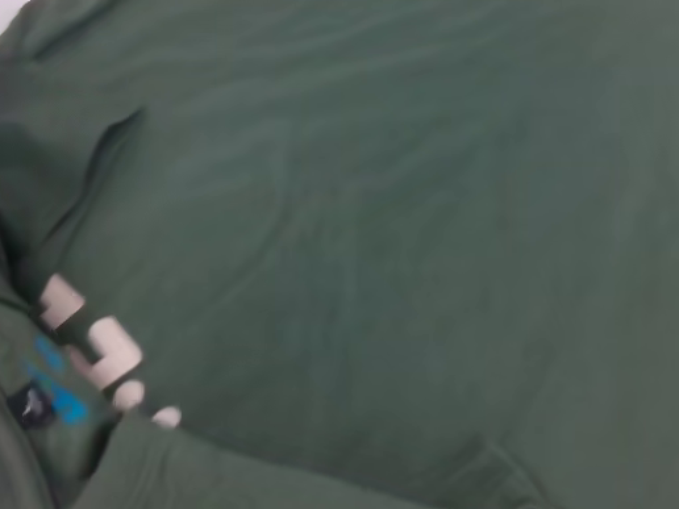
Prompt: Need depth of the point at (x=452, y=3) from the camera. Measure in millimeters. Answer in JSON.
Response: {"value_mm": 510}

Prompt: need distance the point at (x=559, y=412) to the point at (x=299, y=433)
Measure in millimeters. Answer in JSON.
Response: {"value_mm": 107}

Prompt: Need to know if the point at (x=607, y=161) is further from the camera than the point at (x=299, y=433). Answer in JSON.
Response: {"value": true}

